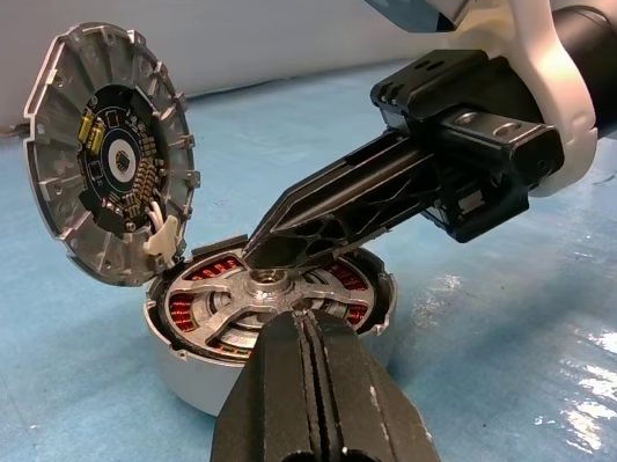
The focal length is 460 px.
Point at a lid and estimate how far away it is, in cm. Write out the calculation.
Pixel: (109, 146)
Edges: (92, 24), (129, 285)
Apparent size = √((129 − 92)² + (285 − 24)²) = 264 px
Physical size ≈ 8.4 cm
Depth = focal length × physical size ÷ apparent size = 460 × 8.4 ÷ 264 = 14.6 cm
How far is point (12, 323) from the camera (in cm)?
20.5
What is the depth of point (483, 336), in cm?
18.8
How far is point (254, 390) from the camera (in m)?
0.074
